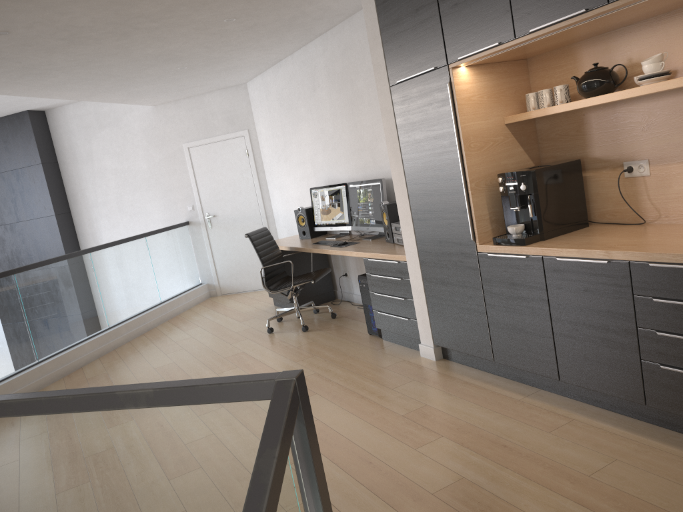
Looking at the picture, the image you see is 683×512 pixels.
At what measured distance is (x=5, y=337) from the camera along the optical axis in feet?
16.9

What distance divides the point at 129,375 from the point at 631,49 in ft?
14.9

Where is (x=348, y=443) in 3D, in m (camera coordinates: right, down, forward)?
(0.04, 1.00, 3.18)

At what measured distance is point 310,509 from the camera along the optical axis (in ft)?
4.64

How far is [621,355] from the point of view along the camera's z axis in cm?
278

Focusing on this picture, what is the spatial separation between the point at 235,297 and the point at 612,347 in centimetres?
576

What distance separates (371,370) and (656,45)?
262 centimetres

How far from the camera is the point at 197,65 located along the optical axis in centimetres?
595

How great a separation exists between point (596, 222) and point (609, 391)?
102 cm

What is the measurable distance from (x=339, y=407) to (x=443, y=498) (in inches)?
48.9

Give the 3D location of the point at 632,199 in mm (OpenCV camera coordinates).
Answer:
(1576, -309, 3202)

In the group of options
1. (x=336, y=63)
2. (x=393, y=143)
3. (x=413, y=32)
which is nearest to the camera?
(x=413, y=32)

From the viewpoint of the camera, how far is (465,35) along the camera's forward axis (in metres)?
3.18

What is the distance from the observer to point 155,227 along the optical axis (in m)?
8.33

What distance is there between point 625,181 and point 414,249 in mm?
1395

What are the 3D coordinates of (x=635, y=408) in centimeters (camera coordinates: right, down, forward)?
(141, 73, 285)

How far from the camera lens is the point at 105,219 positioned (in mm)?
8531

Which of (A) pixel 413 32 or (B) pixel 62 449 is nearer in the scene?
(B) pixel 62 449

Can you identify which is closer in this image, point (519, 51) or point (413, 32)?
point (519, 51)

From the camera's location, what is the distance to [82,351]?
5865mm

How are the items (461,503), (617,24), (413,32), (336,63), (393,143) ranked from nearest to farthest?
(461,503), (617,24), (413,32), (393,143), (336,63)

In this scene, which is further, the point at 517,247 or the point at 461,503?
the point at 517,247

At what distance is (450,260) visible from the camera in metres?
3.75
